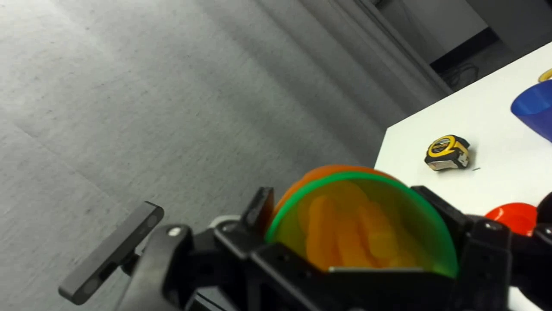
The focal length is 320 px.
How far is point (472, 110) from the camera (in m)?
0.75
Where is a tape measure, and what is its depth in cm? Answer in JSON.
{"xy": [448, 152], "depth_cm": 63.8}
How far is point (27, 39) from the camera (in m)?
1.00
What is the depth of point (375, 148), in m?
1.69
